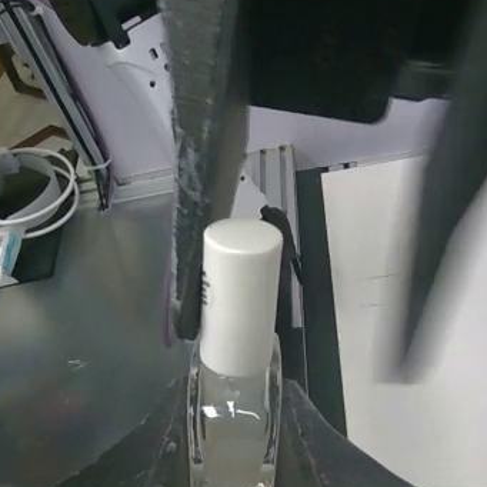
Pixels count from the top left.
(1) Please tell me the depth of the small bottle as seen from the camera. I need it in millimeters. No need to be exact. Just the number.
Solution: 116
(2) Please tell me the depth of the white cap as seen from the camera. I need it in millimeters. No need to be exact. Just the number.
Solution: 103
(3) I'm wondering whether the white cap is less wide than 25 mm. True or false?
Solution: true
(4) How long would a straight line from the small bottle at pixel 234,370 to the white cap at pixel 242,256 be? I need it in millimeters. No need to be exact. Just the number.
Solution: 26
